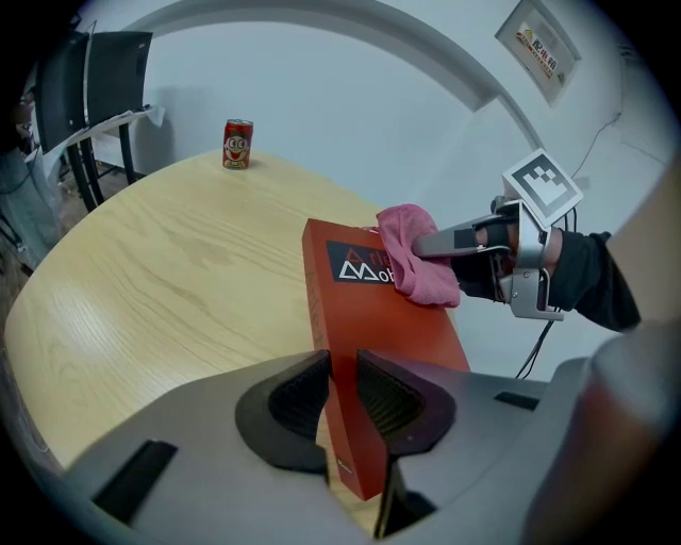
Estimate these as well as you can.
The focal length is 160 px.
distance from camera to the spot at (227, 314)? Estimated at 11.4 centimeters.
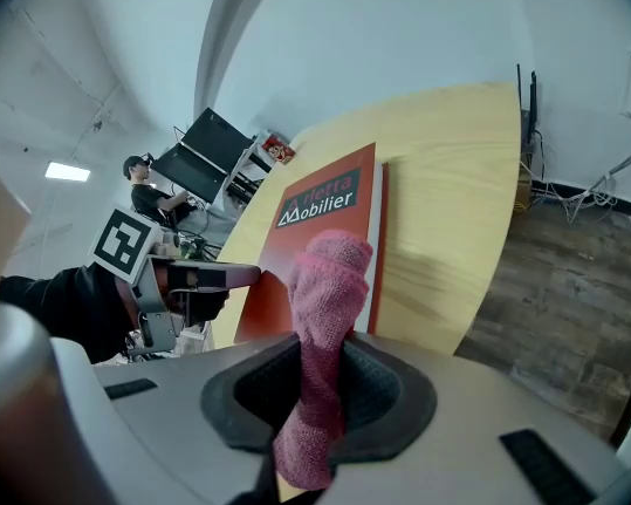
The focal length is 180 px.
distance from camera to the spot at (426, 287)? Estimated at 11.9 centimeters.
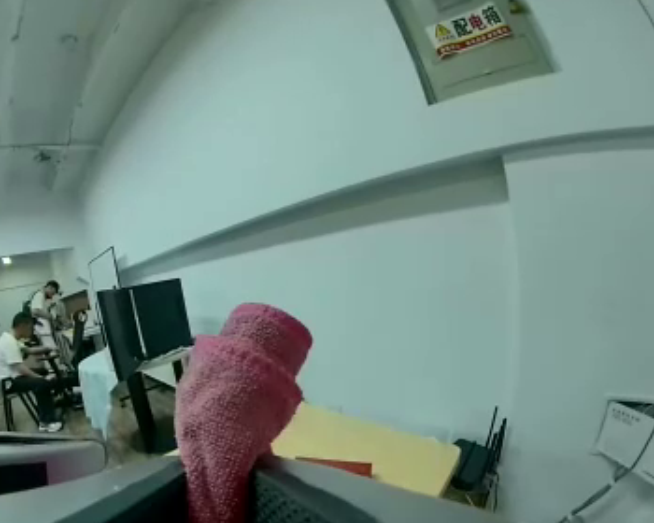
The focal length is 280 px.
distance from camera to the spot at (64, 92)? Estimated at 181.4 centimeters.
